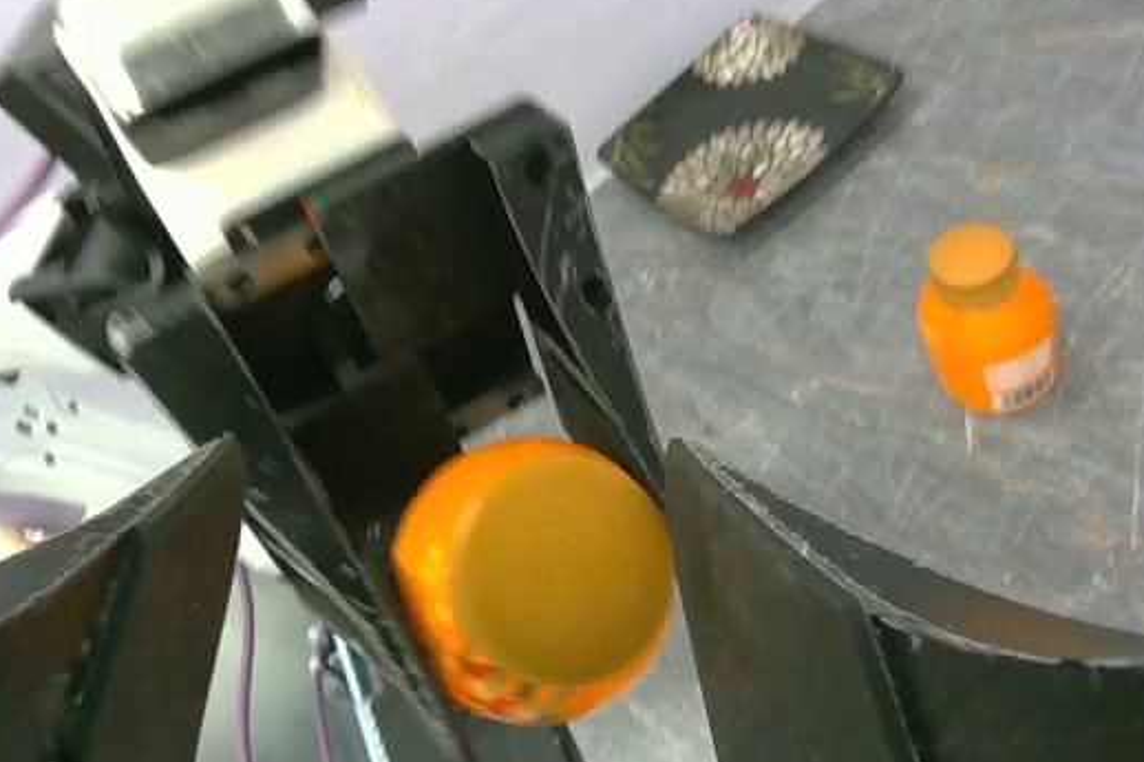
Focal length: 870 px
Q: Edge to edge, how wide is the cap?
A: Around 4.1 centimetres across.
